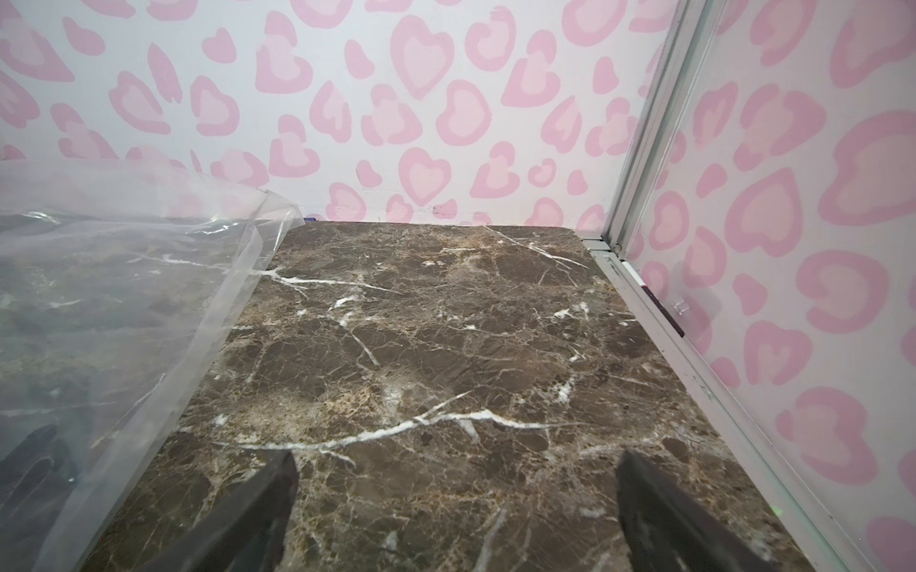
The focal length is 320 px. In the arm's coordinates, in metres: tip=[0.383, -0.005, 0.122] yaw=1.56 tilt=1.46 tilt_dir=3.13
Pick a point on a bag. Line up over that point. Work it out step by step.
Bag: pixel (100, 298)
Spot straight below the gripper: below the picture
Gap right in the picture ~ -0.335 m
Gap up in the picture ~ 0.195 m
Picture right, in the arm's axes = (cos(yaw), sin(yaw)) = (cos(1.56), sin(1.56)) = (0.011, 1.000)
Picture up, in the arm's axes = (-sin(yaw), cos(yaw)) = (-1.000, 0.011)
Move = gap right * picture right + gap up * picture up = -0.335 * (0.011, 1.000) + 0.195 * (-1.000, 0.011) = (-0.199, -0.333) m
Goal = tip + move = (0.383, -0.005) + (-0.199, -0.333) = (0.184, -0.338) m
Length of the move = sqrt((-0.199)**2 + (-0.333)**2) = 0.388 m
Lined up before the move (within 0.02 m)? 0.388 >= 0.02, so no
